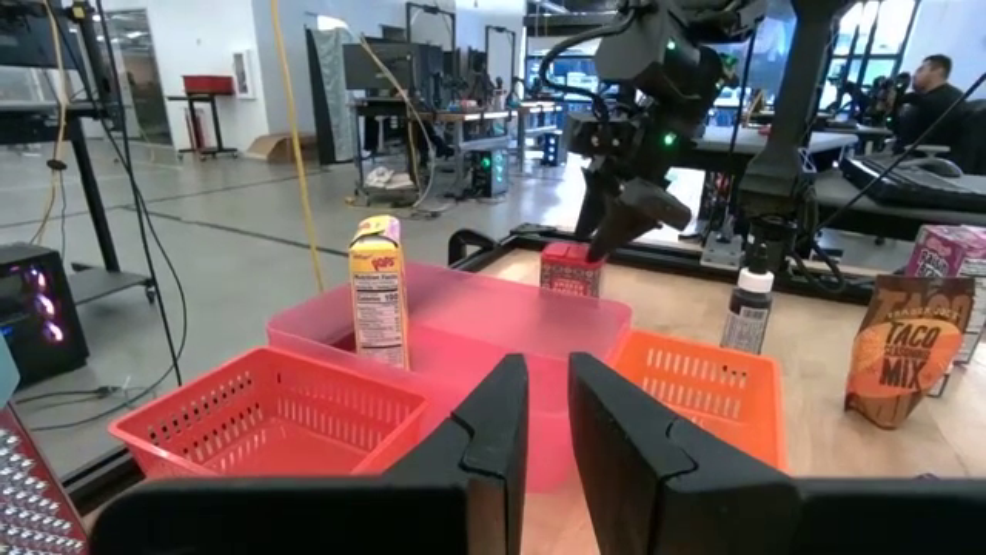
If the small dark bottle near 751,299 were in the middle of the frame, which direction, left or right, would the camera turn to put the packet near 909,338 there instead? right
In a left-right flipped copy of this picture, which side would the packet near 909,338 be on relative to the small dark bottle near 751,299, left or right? left
